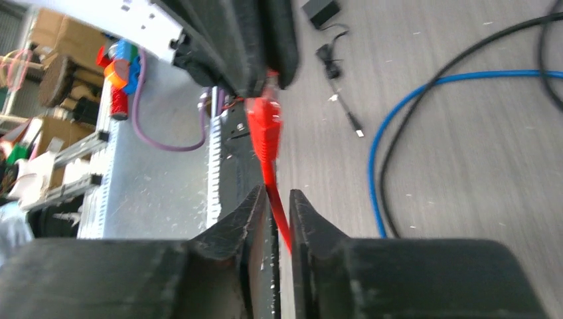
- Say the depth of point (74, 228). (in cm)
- 91 cm
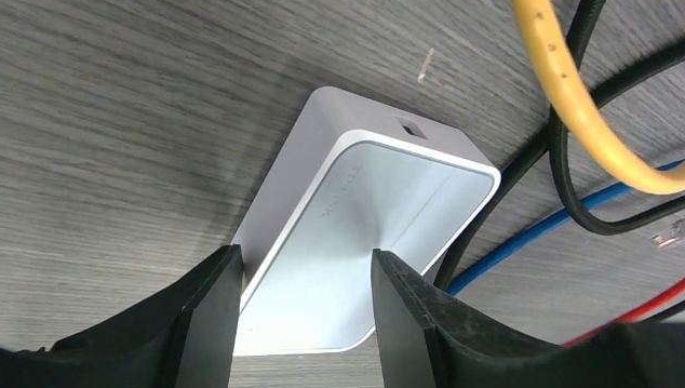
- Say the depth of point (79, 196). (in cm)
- 13 cm
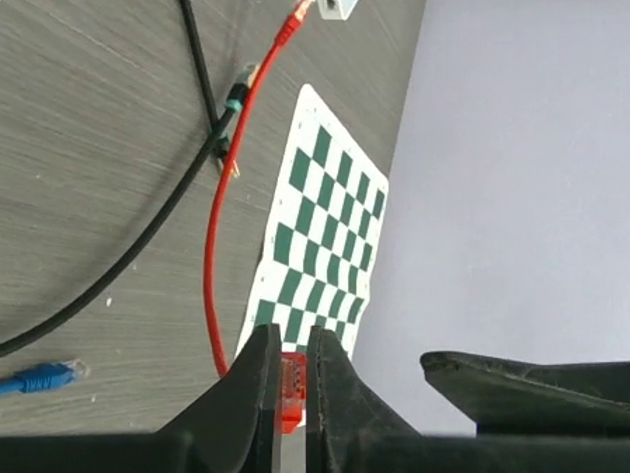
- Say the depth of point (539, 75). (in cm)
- 84 cm
